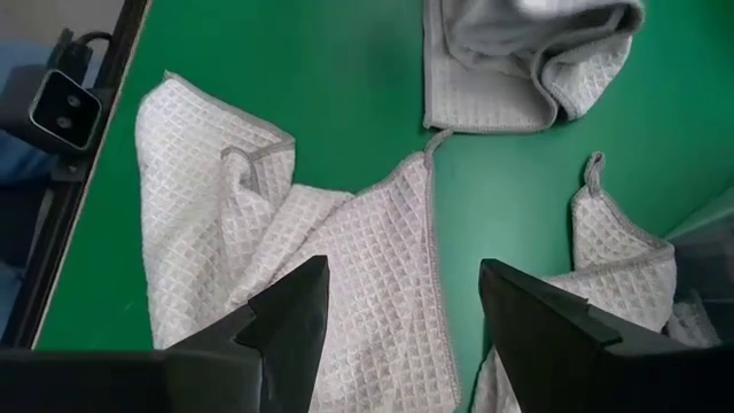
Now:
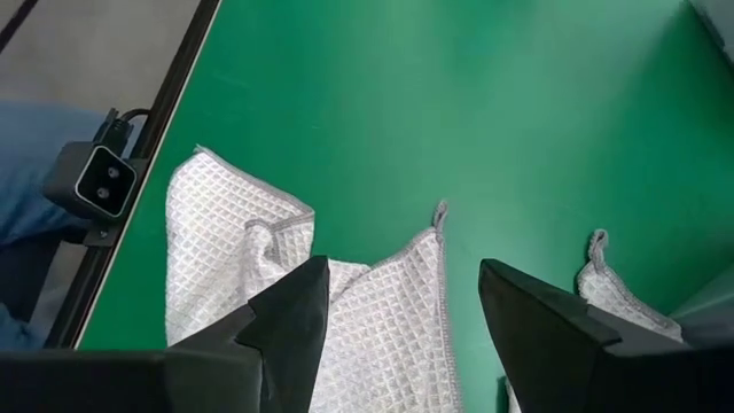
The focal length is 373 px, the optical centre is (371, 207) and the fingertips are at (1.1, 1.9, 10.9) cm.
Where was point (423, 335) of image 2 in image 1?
[409, 262]
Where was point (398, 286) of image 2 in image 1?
[383, 213]
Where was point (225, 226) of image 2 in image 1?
[200, 157]
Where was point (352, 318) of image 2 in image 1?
[335, 246]
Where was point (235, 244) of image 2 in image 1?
[213, 176]
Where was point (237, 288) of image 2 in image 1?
[216, 219]
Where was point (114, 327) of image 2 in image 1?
[91, 263]
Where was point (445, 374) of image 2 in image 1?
[432, 300]
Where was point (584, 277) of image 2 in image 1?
[578, 200]
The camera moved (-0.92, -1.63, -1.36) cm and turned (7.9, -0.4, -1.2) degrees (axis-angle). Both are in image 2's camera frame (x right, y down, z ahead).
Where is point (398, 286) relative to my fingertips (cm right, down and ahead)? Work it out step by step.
Match in image 1: (383, 213)
Lens distortion: small
Without the rotation = (383, 213) rotated by (-7.9, 0.4, 1.2) degrees = (385, 265)
Parallax in y = 265 - 286 = -21 px
Pixels from centre = 265 - 207 = 58 px
Depth = (focal length * move down - pixels from centre * move ahead) / parallax = (373 * (-1.63) - 58 * (-1.36)) / (-21) = (-607.99 - (-78.88)) / (-21) = -529.11 / (-21) = 25.2 cm
Right of the camera = (x - centre x) * depth / focal length = (398 - 371) * 25.2 / 373 = 1.8 cm
Down from the camera = (y - centre y) * depth / focal length = (286 - 207) * 25.2 / 373 = 5.3 cm
Offset = (right, down, depth) - fingertips = (1.8, 5.3, 25.2) - (1.1, 1.9, 10.9) = (0.7, 3.4, 14.3) cm
If I closed now, would that point be between the fingertips? no
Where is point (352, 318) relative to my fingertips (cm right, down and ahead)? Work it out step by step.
Match in image 1: (335, 246)
Lens distortion: small
Without the rotation = (335, 246) rotated by (-7.9, 0.4, 1.2) degrees = (335, 298)
Parallax in y = 298 - 318 = -20 px
Pixels from centre = 298 - 207 = 91 px
Depth = (focal length * move down - pixels from centre * move ahead) / parallax = (373 * (-1.63) - 91 * (-1.36)) / (-20) = (-607.99 - (-123.76)) / (-20) = -484.23 / (-20) = 24.2 cm
Right of the camera = (x - centre x) * depth / focal length = (352 - 371) * 24.2 / 373 = -1.2 cm
Down from the camera = (y - centre y) * depth / focal length = (318 - 207) * 24.2 / 373 = 7.2 cm
Offset = (right, down, depth) - fingertips = (-1.2, 7.2, 24.2) - (1.1, 1.9, 10.9) = (-2.3, 5.3, 13.3) cm
If I closed now, would that point be between the fingertips? no
